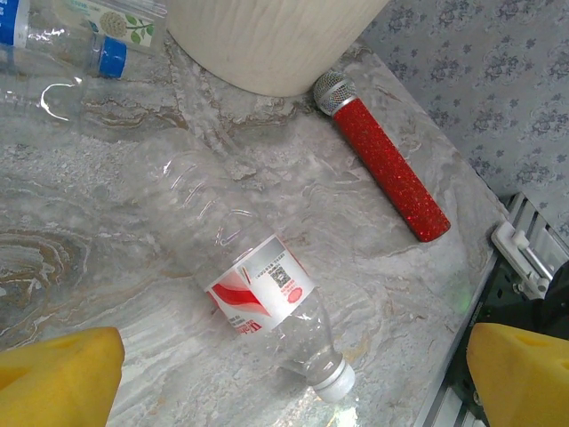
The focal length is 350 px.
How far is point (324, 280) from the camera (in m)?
0.329
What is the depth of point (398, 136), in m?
0.495
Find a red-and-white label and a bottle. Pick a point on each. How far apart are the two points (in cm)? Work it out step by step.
Red-and-white label: pixel (261, 289), depth ≈ 22.7 cm
Bottle: pixel (202, 217), depth ≈ 23.4 cm
Gap in the image plane ≈ 6.2 cm
Depth gap = 23.4 − 22.7 = 0.7 cm
Distance = √(gap in the image plane² + depth gap²) = √(6.2² + 0.7²) = 6.2 cm
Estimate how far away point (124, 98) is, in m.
0.310
